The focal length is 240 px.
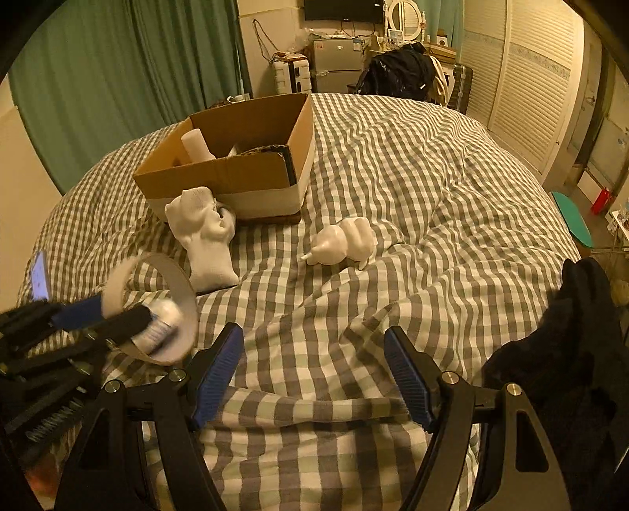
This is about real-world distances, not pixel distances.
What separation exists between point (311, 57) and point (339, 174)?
183.7 centimetres

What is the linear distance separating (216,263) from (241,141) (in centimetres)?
25.7

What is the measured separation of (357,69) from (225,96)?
128.2 cm

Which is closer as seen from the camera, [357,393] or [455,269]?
[357,393]

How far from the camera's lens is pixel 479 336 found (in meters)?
0.180

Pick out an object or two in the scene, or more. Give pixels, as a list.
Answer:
- small white packet (161, 326)

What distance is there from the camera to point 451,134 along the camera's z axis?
403 millimetres

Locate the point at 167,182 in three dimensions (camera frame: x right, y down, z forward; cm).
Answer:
(-17.3, -9.6, 23.6)

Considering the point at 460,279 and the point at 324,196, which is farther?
the point at 324,196

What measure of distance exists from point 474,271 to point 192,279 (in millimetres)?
298

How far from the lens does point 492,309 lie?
0.608 ft

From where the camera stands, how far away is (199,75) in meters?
1.578

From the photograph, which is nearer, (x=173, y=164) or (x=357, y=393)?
(x=357, y=393)

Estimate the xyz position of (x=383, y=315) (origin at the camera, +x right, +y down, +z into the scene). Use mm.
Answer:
(48, 36, 159)

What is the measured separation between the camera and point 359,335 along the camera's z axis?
0.172 meters

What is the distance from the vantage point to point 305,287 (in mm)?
244

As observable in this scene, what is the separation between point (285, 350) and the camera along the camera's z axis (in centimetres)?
16.6

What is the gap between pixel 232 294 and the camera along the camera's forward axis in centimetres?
23.0
